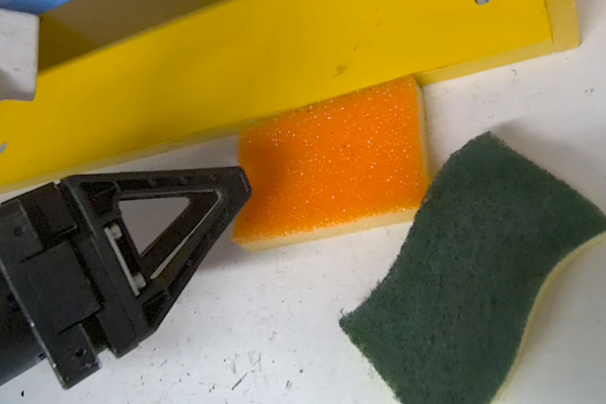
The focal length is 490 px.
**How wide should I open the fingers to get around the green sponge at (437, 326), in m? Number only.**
0.061

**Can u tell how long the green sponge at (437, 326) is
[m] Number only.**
0.109

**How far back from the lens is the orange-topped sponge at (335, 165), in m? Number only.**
0.264

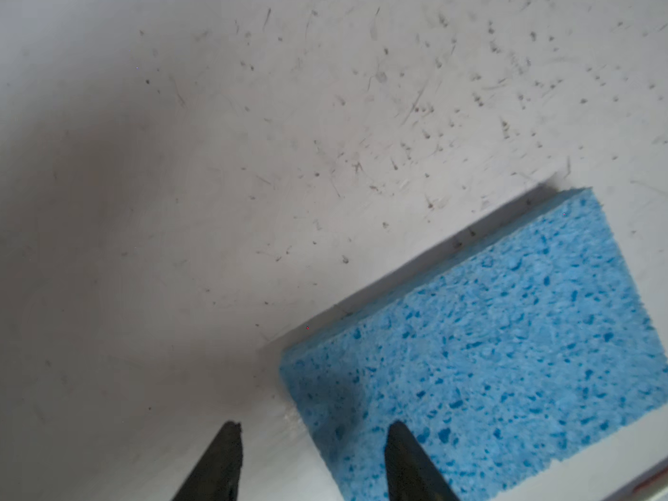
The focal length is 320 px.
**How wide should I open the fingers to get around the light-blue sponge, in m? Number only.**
0.075

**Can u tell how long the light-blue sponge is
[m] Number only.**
0.119

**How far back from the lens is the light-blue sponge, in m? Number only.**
0.111

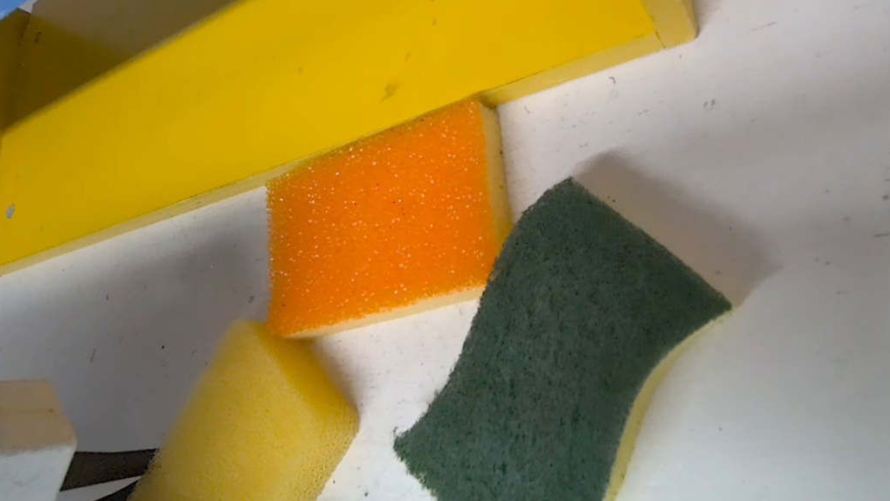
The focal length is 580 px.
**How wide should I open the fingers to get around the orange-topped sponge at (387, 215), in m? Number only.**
0.072

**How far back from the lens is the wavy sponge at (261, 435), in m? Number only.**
0.238

